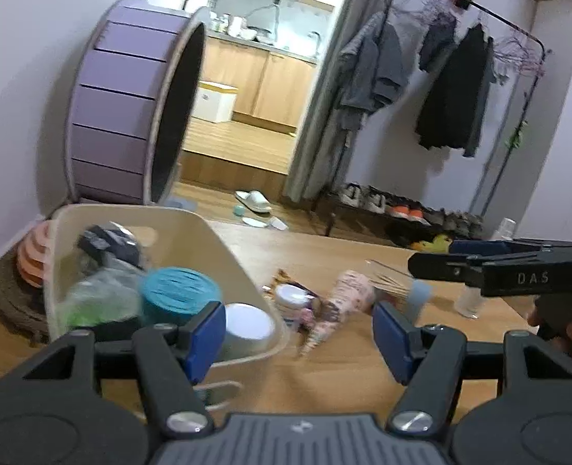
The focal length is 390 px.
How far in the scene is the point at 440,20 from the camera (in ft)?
5.351

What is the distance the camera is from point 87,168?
1.030 m

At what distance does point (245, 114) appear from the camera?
3.425m

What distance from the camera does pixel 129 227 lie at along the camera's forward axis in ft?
1.071

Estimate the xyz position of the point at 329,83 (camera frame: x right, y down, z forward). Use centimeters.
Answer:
(21.7, -76.1, 186.2)

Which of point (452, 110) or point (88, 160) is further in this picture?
point (452, 110)

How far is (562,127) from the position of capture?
1.654 m

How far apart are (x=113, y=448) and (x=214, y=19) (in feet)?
12.453

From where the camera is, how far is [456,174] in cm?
222.4

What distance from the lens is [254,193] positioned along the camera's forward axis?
6.743 ft

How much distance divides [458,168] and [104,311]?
238.2 cm

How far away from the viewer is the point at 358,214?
238.1 centimetres

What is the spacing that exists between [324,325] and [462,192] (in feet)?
7.361

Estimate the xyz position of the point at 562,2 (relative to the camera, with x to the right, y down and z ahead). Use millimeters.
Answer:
(1660, -1375, 1563)

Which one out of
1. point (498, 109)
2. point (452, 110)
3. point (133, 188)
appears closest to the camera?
point (133, 188)

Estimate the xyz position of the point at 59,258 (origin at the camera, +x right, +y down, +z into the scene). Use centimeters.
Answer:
(-17.0, 2.1, 25.4)

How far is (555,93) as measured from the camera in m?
1.663

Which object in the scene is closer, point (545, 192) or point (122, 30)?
point (122, 30)

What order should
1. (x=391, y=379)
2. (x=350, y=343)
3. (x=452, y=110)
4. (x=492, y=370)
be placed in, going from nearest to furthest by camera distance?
1. (x=492, y=370)
2. (x=391, y=379)
3. (x=350, y=343)
4. (x=452, y=110)

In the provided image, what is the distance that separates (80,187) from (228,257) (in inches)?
39.85

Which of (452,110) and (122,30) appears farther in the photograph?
(452,110)

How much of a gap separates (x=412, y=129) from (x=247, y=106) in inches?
70.08

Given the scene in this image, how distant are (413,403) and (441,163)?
7.734 feet
